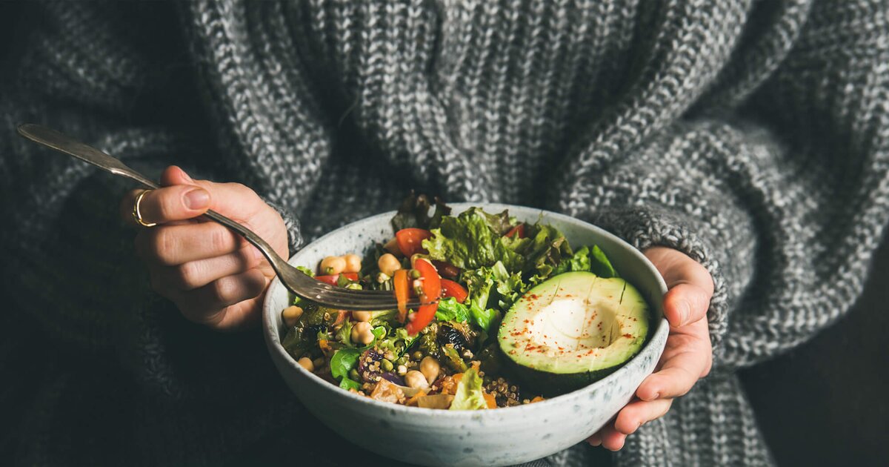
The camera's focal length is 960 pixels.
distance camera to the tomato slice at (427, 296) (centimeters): 45
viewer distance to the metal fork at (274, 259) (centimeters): 45
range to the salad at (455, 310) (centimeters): 46
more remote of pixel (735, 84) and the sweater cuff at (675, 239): pixel (735, 84)
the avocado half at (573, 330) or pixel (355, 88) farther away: pixel (355, 88)
